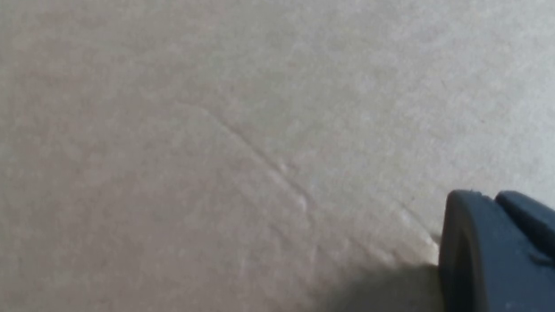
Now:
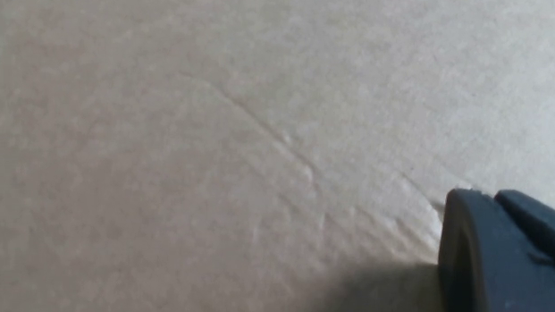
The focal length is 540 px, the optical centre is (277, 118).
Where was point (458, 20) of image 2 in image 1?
[469, 43]
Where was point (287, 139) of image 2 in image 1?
[283, 167]
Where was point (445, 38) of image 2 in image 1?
[455, 63]
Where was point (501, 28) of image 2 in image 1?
[516, 51]
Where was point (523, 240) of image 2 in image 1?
on the gripper
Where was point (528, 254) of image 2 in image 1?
on the gripper
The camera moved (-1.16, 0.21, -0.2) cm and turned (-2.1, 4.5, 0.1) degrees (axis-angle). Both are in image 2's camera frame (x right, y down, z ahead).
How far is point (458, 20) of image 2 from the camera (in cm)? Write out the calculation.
Match in image 1: (469, 43)
Lens distortion: small
With the camera's turn undone = (469, 43) rotated by (2.1, -4.5, -0.1) degrees = (423, 24)
Shift in x = 423 − 458 = -35 px
Pixels from centre = 423 − 277 = 146 px
Depth = (focal length × move right − pixels from centre × move ahead) ÷ shift = (540 × (-1.16) − 146 × (-0.2)) ÷ (-35) = (-626.4 − (-29.2)) ÷ (-35) = -597.2 ÷ (-35) = 17.1 cm
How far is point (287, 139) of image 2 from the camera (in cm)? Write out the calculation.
Match in image 1: (283, 167)
Lens distortion: small
With the camera's turn undone = (283, 167) rotated by (2.1, -4.5, -0.1) degrees = (241, 147)
Shift in x = 241 − 287 = -46 px
Pixels from centre = 241 − 277 = -36 px
Depth = (focal length × move right − pixels from centre × move ahead) ÷ shift = (540 × (-1.16) − (-36) × (-0.2)) ÷ (-46) = (-626.4 − 7.2) ÷ (-46) = -633.6 ÷ (-46) = 13.8 cm
